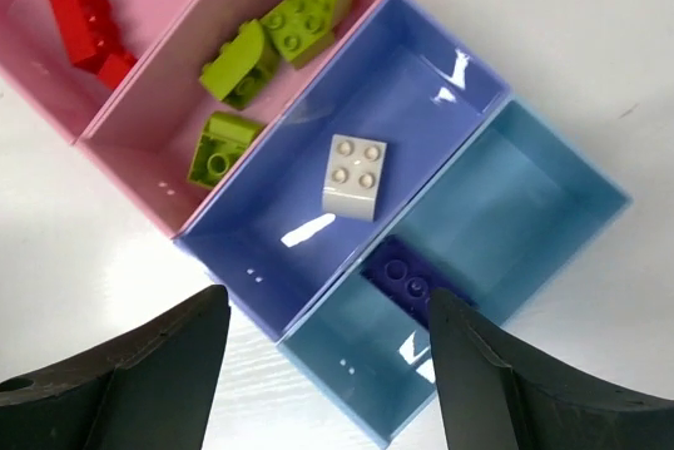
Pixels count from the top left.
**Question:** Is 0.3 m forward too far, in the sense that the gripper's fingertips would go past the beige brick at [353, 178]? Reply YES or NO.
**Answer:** YES.

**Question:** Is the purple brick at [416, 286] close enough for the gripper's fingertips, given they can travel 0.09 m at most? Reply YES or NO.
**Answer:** NO.

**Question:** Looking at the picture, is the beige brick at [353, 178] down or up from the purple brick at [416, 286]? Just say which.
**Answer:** Up.

